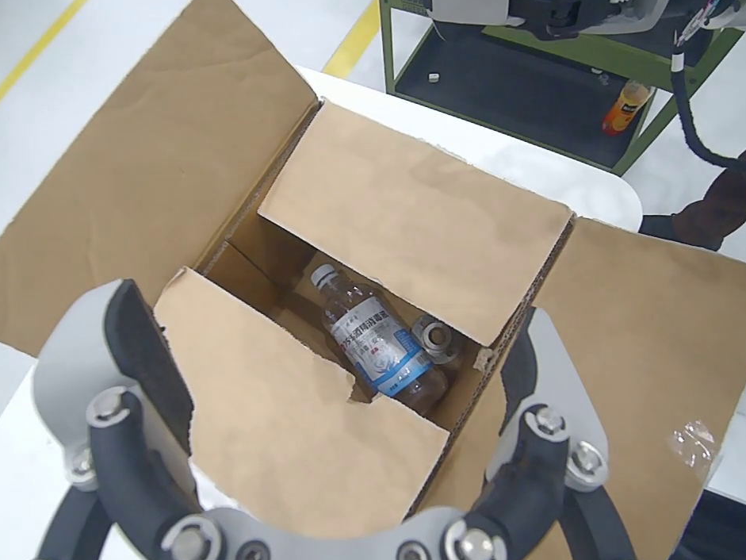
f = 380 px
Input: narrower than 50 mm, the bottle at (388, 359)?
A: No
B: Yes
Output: A
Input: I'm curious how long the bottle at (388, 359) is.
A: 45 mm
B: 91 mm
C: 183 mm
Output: C
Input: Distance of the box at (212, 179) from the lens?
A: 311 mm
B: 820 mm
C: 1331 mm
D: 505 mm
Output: A
